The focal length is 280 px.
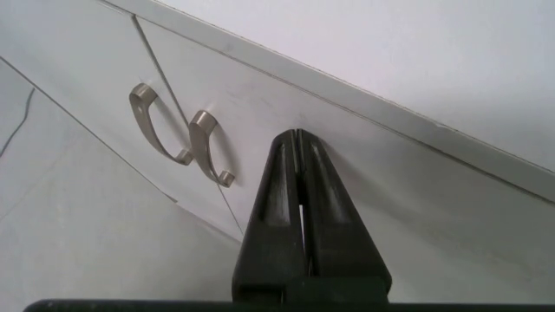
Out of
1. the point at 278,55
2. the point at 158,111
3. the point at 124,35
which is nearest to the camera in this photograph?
the point at 278,55

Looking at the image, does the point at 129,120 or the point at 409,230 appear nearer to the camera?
the point at 409,230

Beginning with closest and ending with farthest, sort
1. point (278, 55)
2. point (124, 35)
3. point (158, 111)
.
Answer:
point (278, 55), point (124, 35), point (158, 111)

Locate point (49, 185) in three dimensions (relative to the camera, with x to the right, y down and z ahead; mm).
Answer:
(-798, 107, 993)

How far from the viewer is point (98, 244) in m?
0.926

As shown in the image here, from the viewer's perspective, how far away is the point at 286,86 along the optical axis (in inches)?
4.59

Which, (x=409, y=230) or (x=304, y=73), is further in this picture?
(x=409, y=230)

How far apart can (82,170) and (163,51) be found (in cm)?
109.0

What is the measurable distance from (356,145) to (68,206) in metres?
1.143

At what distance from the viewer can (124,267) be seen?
0.903 metres

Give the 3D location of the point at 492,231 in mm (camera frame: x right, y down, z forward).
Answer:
(97, 34, 126)

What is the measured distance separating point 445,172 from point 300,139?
0.194 feet

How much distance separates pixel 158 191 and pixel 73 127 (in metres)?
0.437

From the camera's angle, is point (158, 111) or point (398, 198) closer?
point (398, 198)

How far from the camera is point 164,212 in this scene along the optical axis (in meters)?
0.968

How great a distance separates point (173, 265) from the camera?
0.911 meters

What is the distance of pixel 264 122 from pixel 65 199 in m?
1.112

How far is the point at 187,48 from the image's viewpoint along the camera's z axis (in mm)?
129

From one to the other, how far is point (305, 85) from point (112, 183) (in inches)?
42.36

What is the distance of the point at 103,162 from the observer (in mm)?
1025

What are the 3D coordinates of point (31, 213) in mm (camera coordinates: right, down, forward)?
(-832, 200, 958)

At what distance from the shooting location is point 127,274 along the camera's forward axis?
89.6 centimetres

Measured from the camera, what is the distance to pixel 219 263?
917 mm
